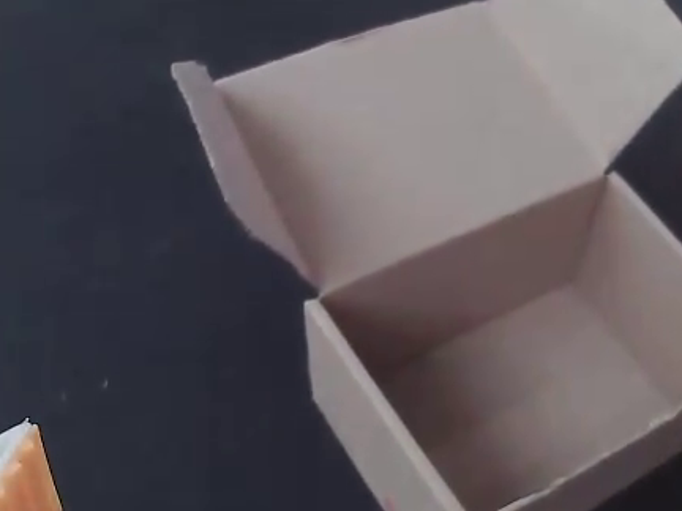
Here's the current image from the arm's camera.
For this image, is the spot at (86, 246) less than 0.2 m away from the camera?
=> Nope.
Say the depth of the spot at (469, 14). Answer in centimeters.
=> The camera is 46.4 cm from the spot at (469, 14).
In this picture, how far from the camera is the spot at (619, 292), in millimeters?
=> 455 mm from the camera.
